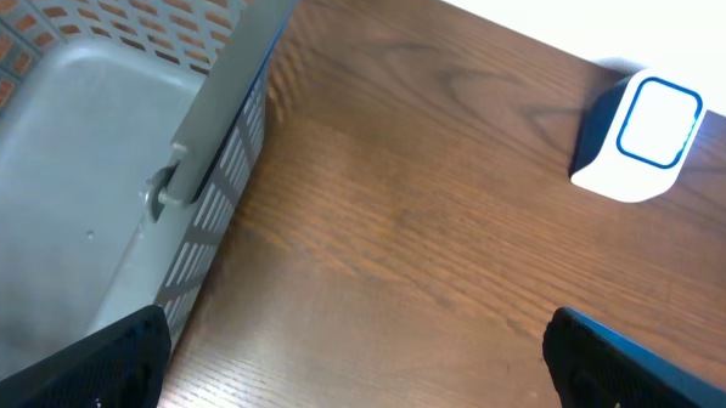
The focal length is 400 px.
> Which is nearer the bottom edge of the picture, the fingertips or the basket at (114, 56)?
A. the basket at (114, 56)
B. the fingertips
B
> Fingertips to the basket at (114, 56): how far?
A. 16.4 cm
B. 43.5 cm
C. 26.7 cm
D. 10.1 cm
B
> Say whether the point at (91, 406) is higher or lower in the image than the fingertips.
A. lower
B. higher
A
